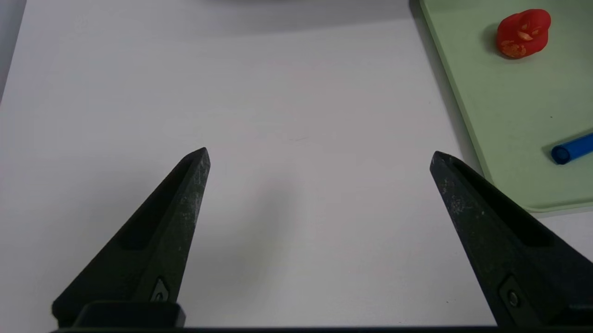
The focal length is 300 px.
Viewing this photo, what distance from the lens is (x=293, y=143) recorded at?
26.7 centimetres

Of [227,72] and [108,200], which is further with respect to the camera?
[227,72]

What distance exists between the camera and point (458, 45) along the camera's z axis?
1.002ft

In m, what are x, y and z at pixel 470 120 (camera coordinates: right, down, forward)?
(0.154, -0.042, 0.262)

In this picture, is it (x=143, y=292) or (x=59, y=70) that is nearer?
(x=143, y=292)

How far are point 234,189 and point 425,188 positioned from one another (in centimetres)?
16.2

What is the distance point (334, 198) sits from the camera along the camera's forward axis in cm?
24.9

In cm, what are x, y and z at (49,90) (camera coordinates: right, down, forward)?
(-24.0, -7.6, 28.7)

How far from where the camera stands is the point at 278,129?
0.272m

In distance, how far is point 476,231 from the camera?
0.092 m

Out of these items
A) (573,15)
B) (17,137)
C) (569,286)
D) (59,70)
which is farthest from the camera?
(573,15)

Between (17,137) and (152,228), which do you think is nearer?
(152,228)

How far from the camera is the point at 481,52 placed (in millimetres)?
304

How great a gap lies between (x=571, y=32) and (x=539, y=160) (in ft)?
0.546

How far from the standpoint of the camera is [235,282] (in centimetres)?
22.5

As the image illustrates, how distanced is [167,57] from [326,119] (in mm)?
175

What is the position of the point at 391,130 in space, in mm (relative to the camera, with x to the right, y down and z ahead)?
(87, -35, 272)

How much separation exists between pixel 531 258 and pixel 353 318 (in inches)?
6.69

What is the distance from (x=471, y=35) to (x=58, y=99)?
42.0cm

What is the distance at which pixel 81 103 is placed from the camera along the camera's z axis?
28.2 centimetres

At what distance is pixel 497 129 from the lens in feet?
0.889

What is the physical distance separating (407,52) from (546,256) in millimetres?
279

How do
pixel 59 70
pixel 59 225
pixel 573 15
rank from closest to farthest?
pixel 59 225 < pixel 59 70 < pixel 573 15
